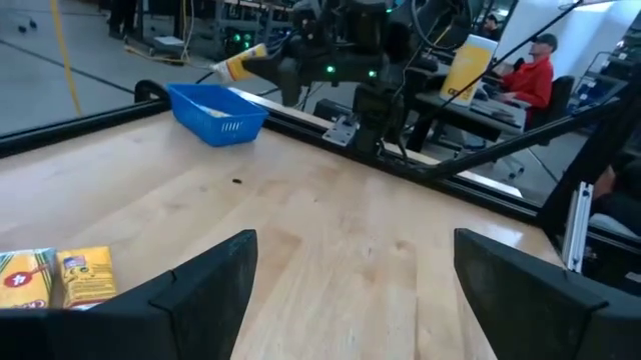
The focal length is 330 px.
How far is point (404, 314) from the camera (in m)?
0.32
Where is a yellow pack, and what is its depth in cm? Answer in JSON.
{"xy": [83, 263], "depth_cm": 24.8}
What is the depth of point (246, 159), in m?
0.51
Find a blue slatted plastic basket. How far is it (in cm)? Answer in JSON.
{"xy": [234, 129], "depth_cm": 52.0}
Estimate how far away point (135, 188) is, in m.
0.38
